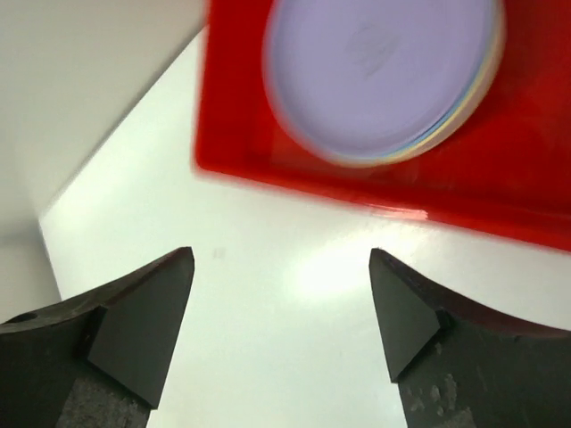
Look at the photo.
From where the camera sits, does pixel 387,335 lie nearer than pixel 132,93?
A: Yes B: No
A
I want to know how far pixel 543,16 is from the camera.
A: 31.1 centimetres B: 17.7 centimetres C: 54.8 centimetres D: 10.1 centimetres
A
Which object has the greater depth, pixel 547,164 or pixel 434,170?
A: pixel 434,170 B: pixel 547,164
A
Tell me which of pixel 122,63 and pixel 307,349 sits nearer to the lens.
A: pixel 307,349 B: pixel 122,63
A
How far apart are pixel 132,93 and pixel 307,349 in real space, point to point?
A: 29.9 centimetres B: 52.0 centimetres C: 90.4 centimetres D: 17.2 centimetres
B
